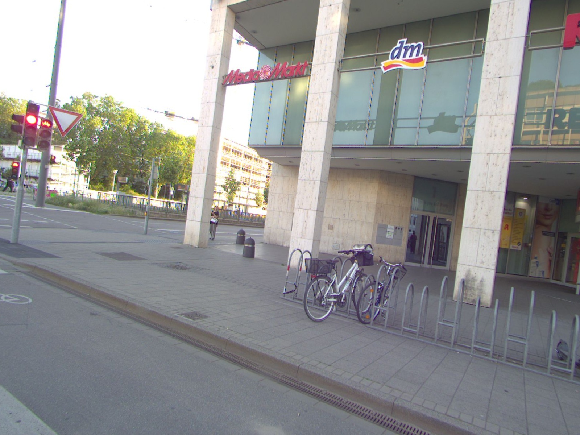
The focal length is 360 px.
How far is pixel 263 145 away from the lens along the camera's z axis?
16.8 metres

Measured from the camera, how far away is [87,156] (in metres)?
30.5

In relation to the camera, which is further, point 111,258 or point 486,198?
point 111,258

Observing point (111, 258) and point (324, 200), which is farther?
point (324, 200)

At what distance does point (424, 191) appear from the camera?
21.6m

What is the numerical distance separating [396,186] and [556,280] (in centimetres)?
969

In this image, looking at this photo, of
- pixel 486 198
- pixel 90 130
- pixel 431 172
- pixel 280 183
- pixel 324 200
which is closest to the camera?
pixel 486 198

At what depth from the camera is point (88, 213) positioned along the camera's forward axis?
25551 mm

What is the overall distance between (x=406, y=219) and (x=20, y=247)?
47.9ft

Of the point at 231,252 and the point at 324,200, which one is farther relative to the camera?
the point at 231,252

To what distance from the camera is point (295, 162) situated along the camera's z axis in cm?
1782

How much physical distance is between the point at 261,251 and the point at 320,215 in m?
4.94

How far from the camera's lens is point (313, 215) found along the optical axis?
11380 mm

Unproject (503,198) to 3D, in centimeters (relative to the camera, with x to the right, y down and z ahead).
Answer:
(519, -44, 857)

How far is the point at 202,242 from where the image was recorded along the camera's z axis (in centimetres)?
1426

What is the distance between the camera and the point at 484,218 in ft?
28.7

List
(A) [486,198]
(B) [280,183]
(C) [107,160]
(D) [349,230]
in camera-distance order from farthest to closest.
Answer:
(C) [107,160] > (B) [280,183] > (D) [349,230] > (A) [486,198]

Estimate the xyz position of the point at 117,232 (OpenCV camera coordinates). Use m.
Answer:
(-8.03, 0.67, 16.92)

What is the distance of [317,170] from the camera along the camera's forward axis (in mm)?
11395

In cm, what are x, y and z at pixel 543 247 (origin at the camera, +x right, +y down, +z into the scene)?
(1295, 145, 1791)

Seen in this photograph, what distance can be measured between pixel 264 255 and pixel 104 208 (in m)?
18.4

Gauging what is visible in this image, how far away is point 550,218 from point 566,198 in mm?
1230

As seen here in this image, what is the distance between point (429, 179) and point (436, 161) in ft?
14.1
